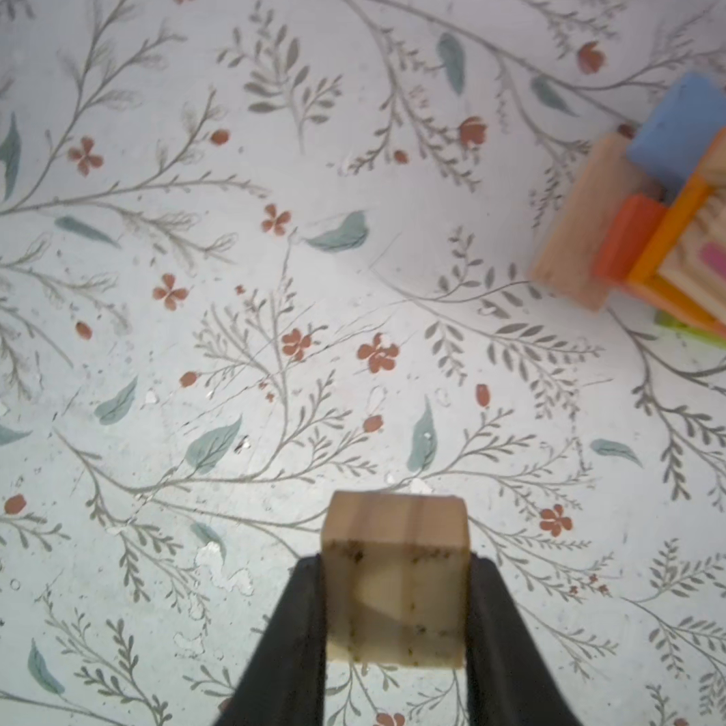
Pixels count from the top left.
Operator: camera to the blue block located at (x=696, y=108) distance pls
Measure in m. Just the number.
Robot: 0.156
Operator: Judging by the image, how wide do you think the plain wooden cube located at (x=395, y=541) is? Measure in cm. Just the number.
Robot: 2.8
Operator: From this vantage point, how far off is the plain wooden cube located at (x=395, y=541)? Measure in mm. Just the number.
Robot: 86
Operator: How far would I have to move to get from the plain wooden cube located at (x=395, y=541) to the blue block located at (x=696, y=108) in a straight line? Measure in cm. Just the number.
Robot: 16.3
